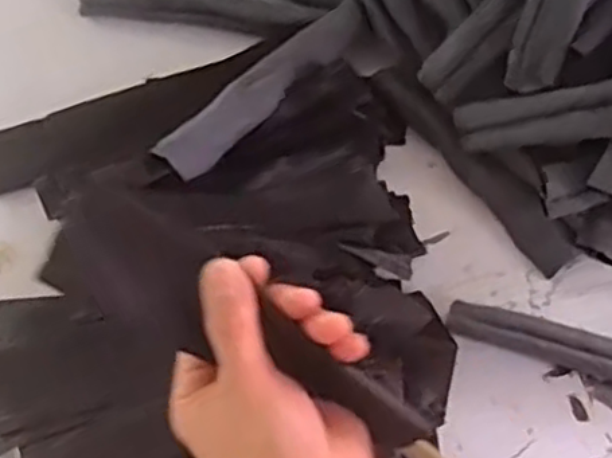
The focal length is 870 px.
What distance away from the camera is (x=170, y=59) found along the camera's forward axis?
0.649 meters

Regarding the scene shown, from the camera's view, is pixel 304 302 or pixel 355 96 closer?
pixel 304 302

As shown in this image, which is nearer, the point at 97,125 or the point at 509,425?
the point at 509,425

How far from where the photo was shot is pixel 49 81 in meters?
0.659

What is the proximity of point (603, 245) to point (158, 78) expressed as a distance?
33.5 cm

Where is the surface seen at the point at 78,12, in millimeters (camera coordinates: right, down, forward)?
(-171, -164, 681)

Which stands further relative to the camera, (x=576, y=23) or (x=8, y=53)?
(x=8, y=53)

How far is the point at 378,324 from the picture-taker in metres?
0.523

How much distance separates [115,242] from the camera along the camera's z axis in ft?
1.266

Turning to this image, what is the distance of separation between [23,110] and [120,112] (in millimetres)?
73

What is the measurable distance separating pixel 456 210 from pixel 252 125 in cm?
14.9

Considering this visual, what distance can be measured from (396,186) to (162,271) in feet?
0.832

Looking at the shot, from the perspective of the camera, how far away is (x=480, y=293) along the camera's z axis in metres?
0.566

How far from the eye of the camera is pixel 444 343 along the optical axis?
0.527 metres

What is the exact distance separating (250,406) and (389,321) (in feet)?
0.541

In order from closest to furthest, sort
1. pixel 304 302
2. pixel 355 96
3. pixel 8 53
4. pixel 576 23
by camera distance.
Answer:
1. pixel 304 302
2. pixel 576 23
3. pixel 355 96
4. pixel 8 53

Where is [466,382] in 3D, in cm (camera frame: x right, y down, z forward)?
(10.1, 9.7, 54.1)

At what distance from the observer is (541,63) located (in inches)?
21.28

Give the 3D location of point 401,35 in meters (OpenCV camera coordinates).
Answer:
(0.067, -0.135, 0.605)

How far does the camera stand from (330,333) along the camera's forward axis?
0.377 m

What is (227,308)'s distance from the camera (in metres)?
0.383

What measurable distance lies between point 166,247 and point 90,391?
14.0 centimetres

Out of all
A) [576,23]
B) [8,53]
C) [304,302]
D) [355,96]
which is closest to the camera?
[304,302]
